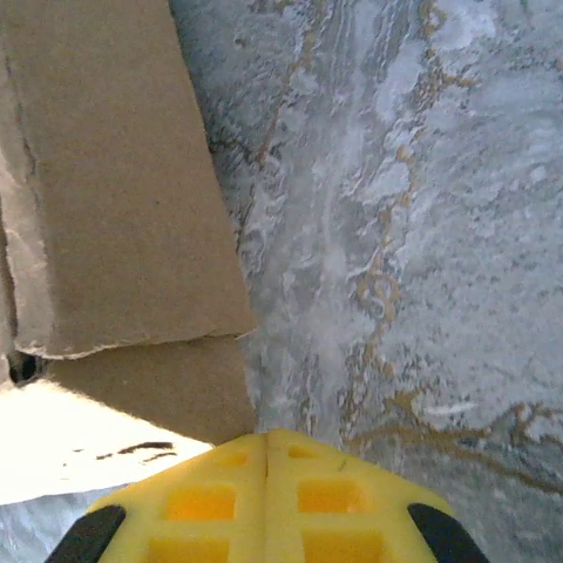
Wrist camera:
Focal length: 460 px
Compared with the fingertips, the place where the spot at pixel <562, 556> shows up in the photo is lower.
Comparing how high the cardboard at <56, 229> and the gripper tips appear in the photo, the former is higher.
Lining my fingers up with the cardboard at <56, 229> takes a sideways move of 31 mm to the left.
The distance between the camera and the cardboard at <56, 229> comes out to 68 mm.
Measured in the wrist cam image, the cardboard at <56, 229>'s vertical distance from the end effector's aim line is 50 mm up.
